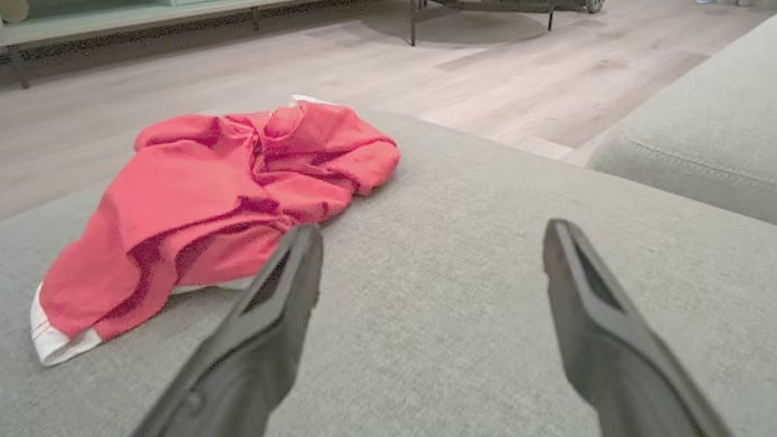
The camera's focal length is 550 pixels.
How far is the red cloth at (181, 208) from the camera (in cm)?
35.1
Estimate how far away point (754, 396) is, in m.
0.224
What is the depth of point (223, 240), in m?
0.281
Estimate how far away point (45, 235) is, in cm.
35.6
